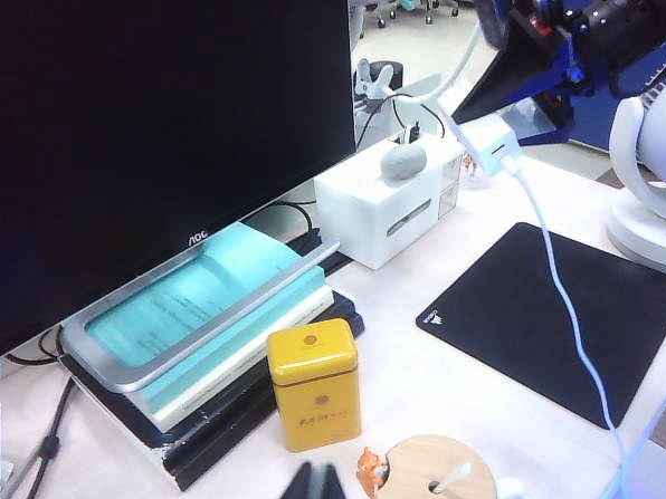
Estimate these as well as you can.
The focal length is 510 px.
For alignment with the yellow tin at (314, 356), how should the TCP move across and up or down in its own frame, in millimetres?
left by 44 millimetres, down by 225 millimetres
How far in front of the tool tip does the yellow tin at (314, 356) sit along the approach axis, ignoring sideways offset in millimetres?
~314 millimetres
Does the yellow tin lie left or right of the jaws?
left
